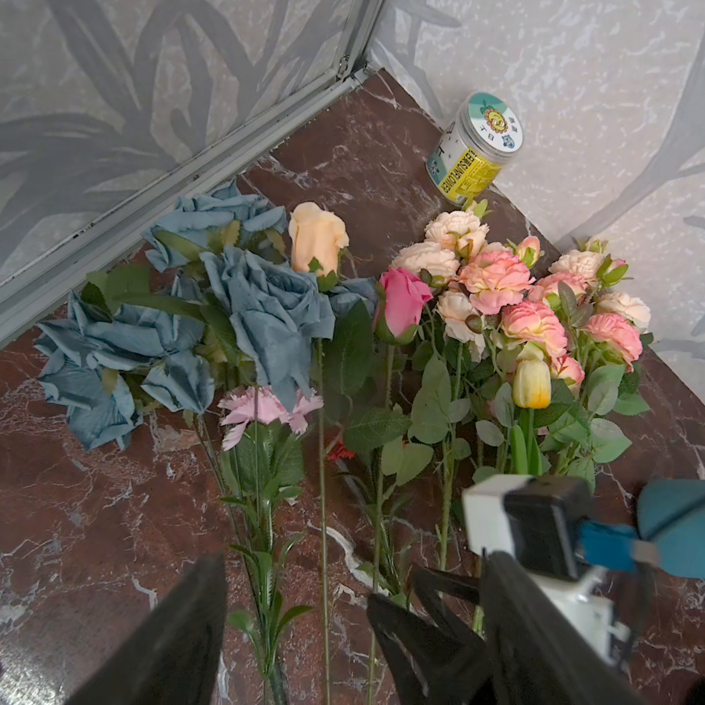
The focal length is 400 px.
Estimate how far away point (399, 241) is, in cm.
45.8
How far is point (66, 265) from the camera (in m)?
0.366
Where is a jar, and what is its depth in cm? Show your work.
Position in the image: (483, 138)
Edges: (449, 127), (499, 171)
Apparent size = sqrt((499 - 449)**2 + (171 - 127)**2) = 67 px
Real size ~ 7.5 cm
Distance = focal length * real size / apparent size = 400 * 7.5 / 67 = 44.8 cm
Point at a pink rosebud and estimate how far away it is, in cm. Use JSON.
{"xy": [609, 329], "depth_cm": 43.5}
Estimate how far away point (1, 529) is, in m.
0.259
